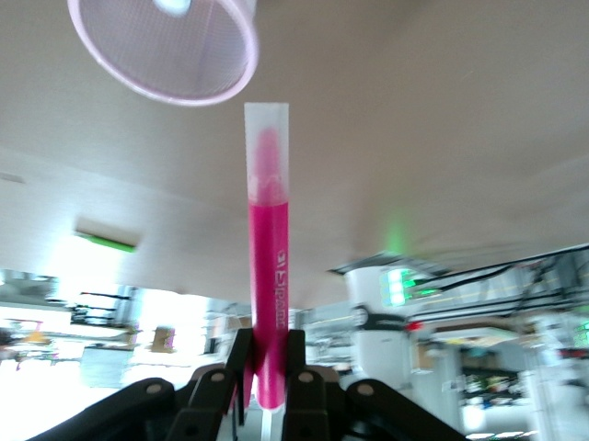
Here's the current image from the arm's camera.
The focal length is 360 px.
### Please report the distance between the lens and the magenta pen at pixel 268,276. Tell me briefly.
13.3 cm.

### From the camera's viewpoint, is the spot at 131,76 closer in than the spot at 199,112?
Yep

### Estimate how far from the lens the spot at 33,224 is. Tell me briefly.
Close to 69.0 cm.

### what is distance of the spot at 144,50 to the camera
Tell me briefly.
21.1 cm or so.

### Depth-wise, which is further back, the spot at 452,110 or the spot at 382,186? Answer in a sentence.
The spot at 382,186, it's more distant.

### I'm wondering how far the magenta pen at pixel 268,276 is from the spot at 452,110. Tell me briefly.
30.1 cm or so.

### How far from the camera would you say the spot at 320,130 is? Answer in a sentence.
That's 38.8 cm.

